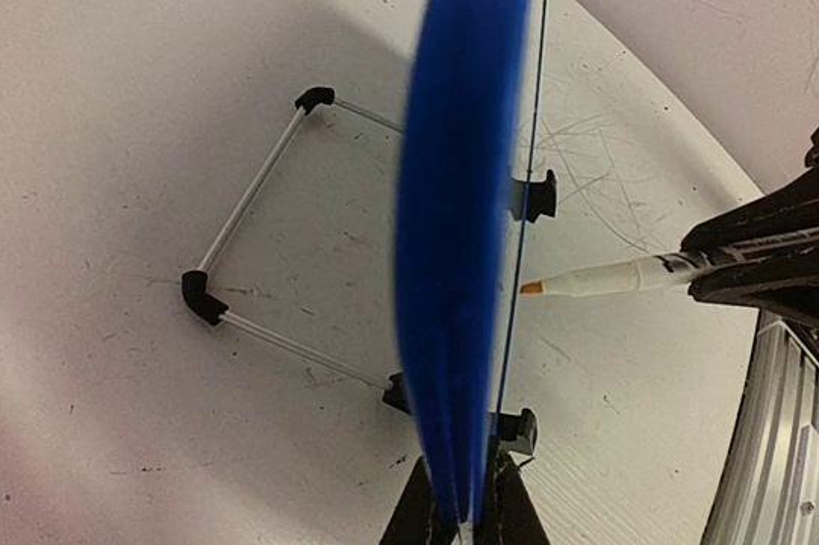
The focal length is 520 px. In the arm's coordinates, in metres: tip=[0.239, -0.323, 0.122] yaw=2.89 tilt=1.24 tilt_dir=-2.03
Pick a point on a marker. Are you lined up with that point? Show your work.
Marker: pixel (668, 270)
Where the gripper would land, going straight down: (317, 521)
Error right in the picture: about 0.060 m
Error up in the picture: about 0.060 m
Picture right, in the arm's axes = (cos(yaw), sin(yaw)) = (cos(2.89), sin(2.89)) = (-0.969, 0.249)
Picture up, in the arm's axes = (-sin(yaw), cos(yaw)) = (-0.249, -0.969)
Move = error right * picture right + error up * picture up = 0.060 * (-0.969, 0.249) + 0.060 * (-0.249, -0.969) = (-0.073, -0.043) m
New position = tip + move = (0.239, -0.323) + (-0.073, -0.043) = (0.166, -0.366) m
Distance to move = sqrt((-0.073)^2 + (-0.043)^2) = 0.085 m
Lined up (within 0.02 m)? 0.085 >= 0.02, so no
